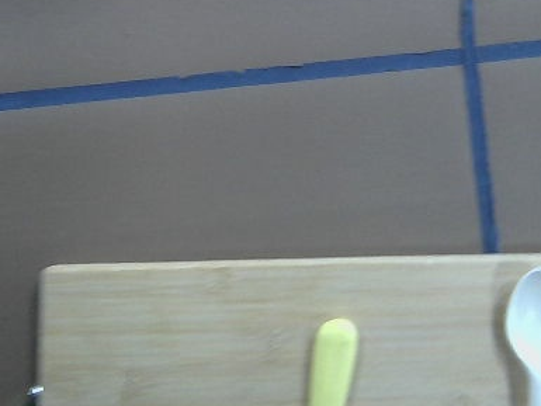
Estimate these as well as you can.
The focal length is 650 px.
Please tell me the depth of the point at (236, 294) as seen from the camera. Answer in inches.
Answer: 14.0 in
Please compute the straight-line distance between the point at (377, 117) and the point at (418, 179). Answer in inches.
Answer: 1.7 in
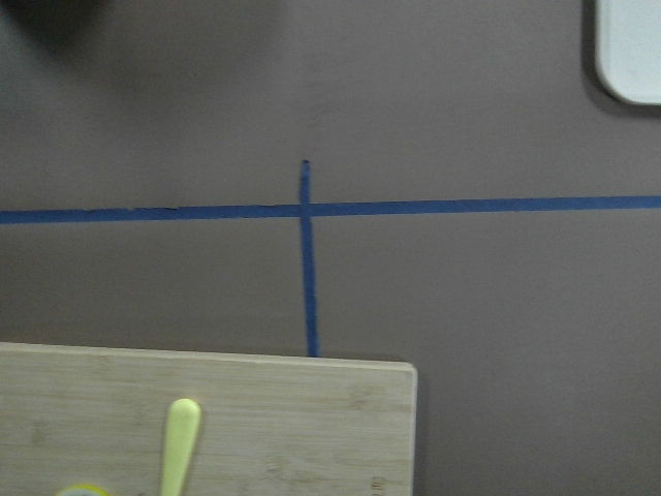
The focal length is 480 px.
Please tell me the depth of the point at (502, 248) as seen from the camera. Answer in inches.
Answer: 14.9 in
Please compute the straight-line distance between the point at (502, 248) and the point at (148, 74). Answer in inches.
Answer: 12.0 in
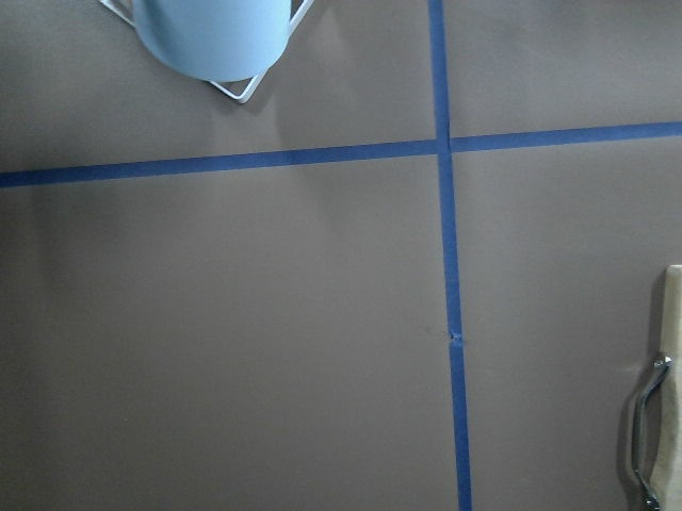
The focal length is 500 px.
Please tell me the depth of the point at (503, 170) as seen from the camera. Answer in inches.
Answer: 13.4 in
Please compute the straight-line distance between the point at (571, 358) and the point at (457, 312). Answer in inches.
Answer: 3.5 in
